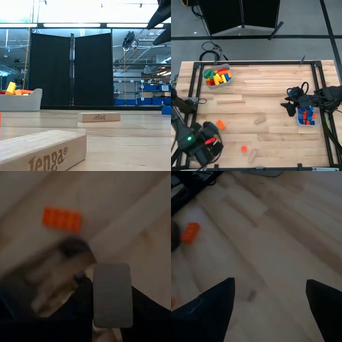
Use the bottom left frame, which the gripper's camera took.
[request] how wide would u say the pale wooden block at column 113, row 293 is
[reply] 0.018 m
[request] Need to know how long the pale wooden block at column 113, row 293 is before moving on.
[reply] 0.031 m
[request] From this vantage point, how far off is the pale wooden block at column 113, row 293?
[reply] 0.072 m
